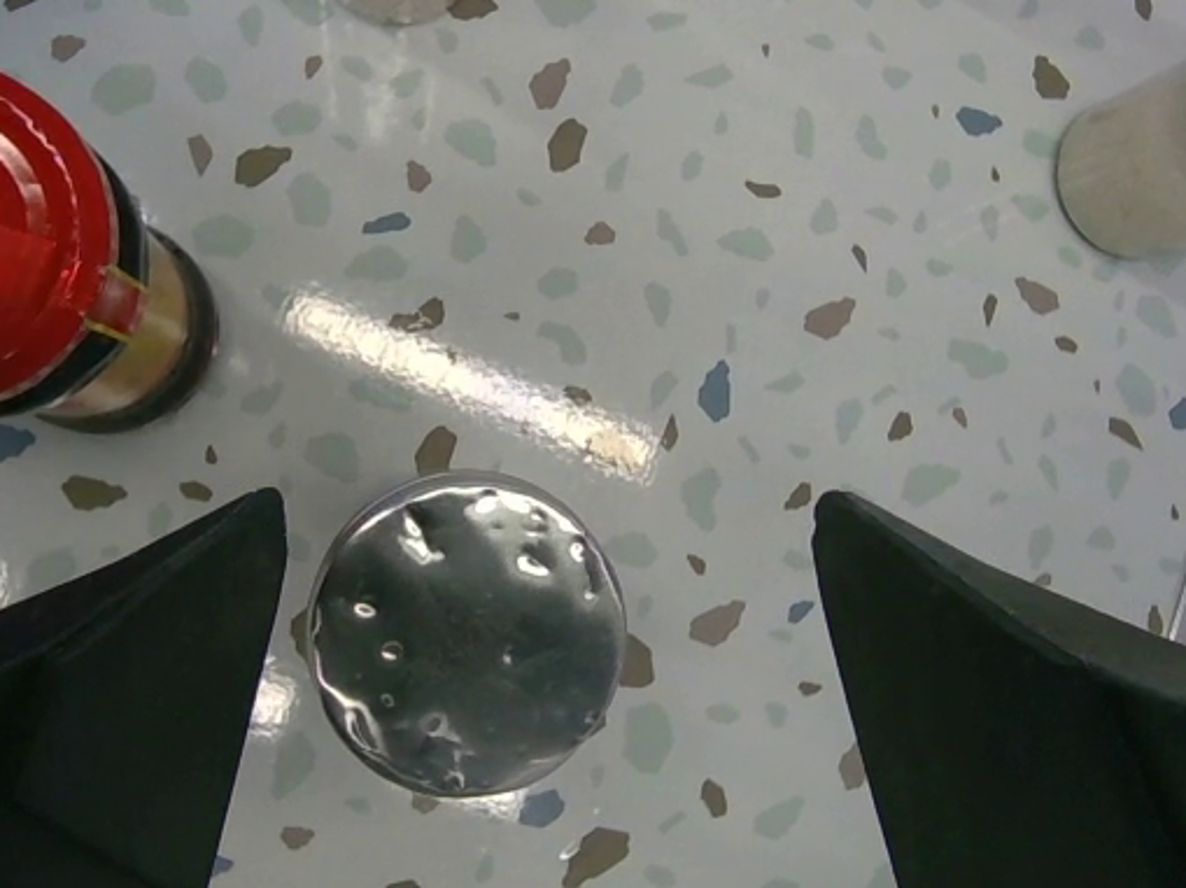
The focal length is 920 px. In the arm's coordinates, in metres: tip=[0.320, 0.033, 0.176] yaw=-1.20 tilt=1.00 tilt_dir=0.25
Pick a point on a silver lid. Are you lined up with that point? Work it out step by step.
Silver lid: at (469, 621)
Going straight down, the gripper lands at: (532, 513)
Gap right in the image ≈ -0.011 m
Gap up in the image ≈ -0.018 m
Image right, in the arm's axes = (cos(yaw), sin(yaw)) = (cos(-1.20), sin(-1.20)) = (0.362, -0.932)
Image up, in the arm's axes = (-sin(yaw), cos(yaw)) = (0.932, 0.362)
Move = gap right · image right + gap up · image up = -0.011 · (0.362, -0.932) + (-0.018) · (0.932, 0.362) = (-0.021, 0.004) m
Target = tip + move = (0.320, 0.033) + (-0.021, 0.004) = (0.299, 0.037) m
Length of the move = √((-0.021)² + 0.004²) = 0.021 m
Lined up (within 0.02 m)? 0.021 ≥ 0.02, so no
